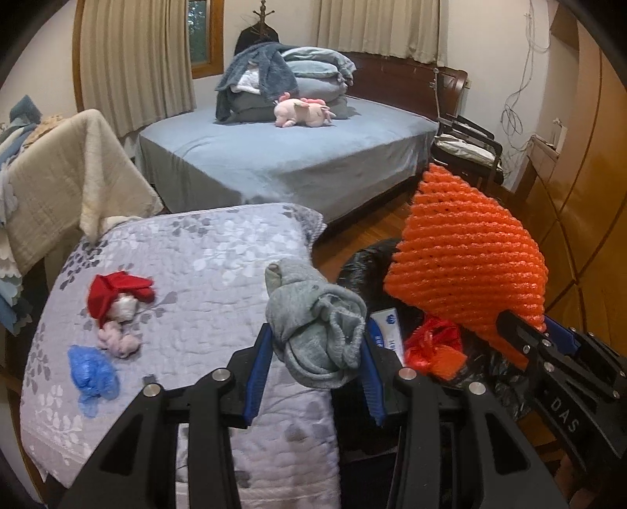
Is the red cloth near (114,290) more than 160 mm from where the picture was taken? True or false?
true

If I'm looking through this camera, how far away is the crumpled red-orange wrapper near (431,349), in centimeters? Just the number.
35.2

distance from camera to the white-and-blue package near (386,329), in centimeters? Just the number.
40.3

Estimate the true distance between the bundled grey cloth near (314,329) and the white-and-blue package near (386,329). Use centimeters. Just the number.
33.6

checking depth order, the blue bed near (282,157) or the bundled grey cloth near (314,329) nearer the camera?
bundled grey cloth

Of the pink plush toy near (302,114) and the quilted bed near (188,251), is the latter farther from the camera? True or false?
false

